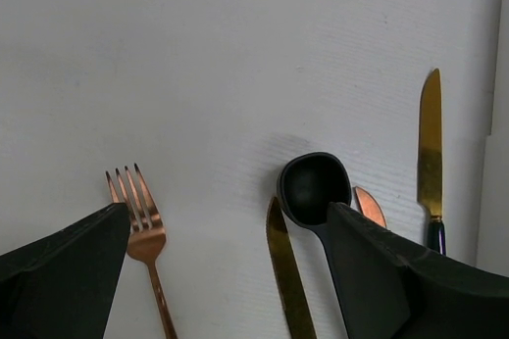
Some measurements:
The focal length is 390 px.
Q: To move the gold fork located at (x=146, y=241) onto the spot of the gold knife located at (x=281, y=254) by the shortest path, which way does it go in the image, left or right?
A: Right.
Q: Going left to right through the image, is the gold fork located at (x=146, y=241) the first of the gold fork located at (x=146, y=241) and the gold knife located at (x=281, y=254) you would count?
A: Yes.
